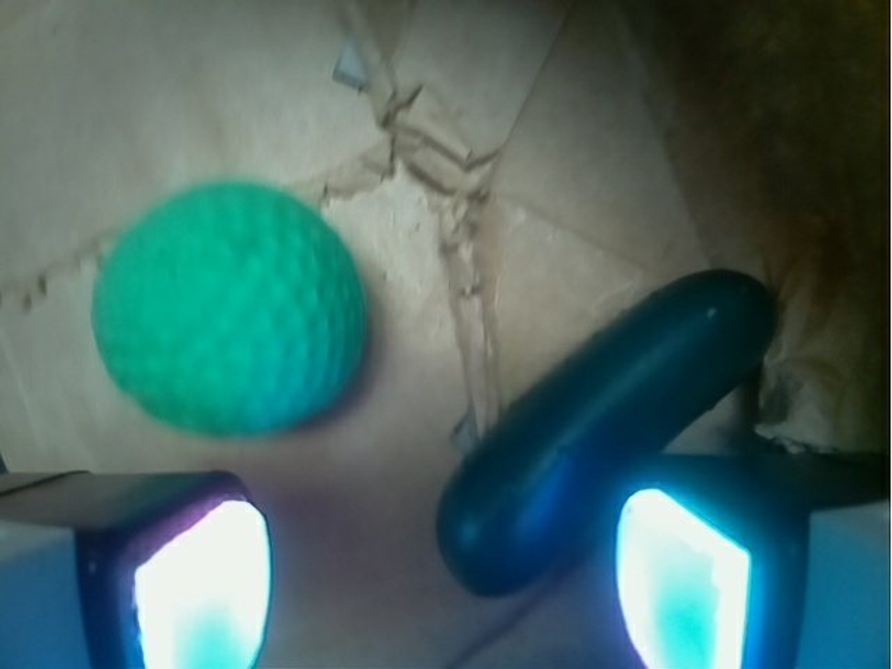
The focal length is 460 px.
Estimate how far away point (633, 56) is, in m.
0.090
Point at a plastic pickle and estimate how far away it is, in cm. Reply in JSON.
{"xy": [601, 432], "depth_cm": 7.1}
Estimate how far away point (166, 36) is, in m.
0.089
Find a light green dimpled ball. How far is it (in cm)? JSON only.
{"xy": [230, 308], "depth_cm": 5.9}
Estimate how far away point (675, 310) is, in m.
0.075
